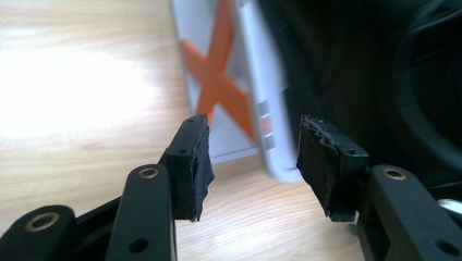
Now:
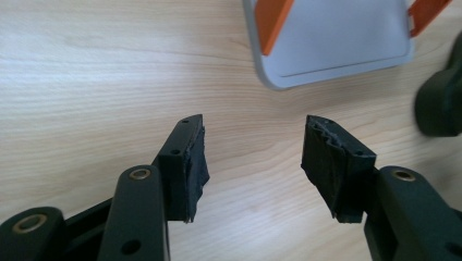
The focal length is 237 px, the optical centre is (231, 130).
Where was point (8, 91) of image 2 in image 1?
[52, 176]
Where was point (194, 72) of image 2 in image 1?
[155, 157]
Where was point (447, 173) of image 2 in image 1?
hidden
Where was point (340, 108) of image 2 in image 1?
[264, 170]
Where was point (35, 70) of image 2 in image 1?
[66, 164]
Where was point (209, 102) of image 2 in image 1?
hidden
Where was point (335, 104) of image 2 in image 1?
[259, 168]
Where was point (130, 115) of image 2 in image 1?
[115, 185]
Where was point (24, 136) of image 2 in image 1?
[58, 199]
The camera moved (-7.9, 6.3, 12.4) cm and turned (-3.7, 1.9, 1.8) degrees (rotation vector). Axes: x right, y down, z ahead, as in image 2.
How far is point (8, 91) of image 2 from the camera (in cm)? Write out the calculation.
Match in image 1: (52, 176)
Lens distortion: small
Corrected for the turn = (52, 176) rotated by (3.7, -1.9, -1.8) degrees = (43, 167)
Parallax in y = 167 - 91 = 76 px
Pixels from centre = 167 - 130 = 37 px
Depth = (focal length × move down - pixels from centre × move ahead) / parallax = (237 × 6.3 - 37 × 12.4) / 76 = (1493.1 - 458.8) / 76 = 1034.3 / 76 = 13.6 cm
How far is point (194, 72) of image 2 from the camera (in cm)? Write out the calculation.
Match in image 1: (155, 157)
Lens distortion: small
Corrected for the turn = (155, 157) rotated by (3.7, -1.9, -1.8) degrees = (147, 144)
Parallax in y = 144 - 72 = 72 px
Pixels from centre = 144 - 130 = 14 px
Depth = (focal length × move down - pixels from centre × move ahead) / parallax = (237 × 6.3 - 14 × 12.4) / 72 = (1493.1 - 173.6) / 72 = 1319.5 / 72 = 18.3 cm
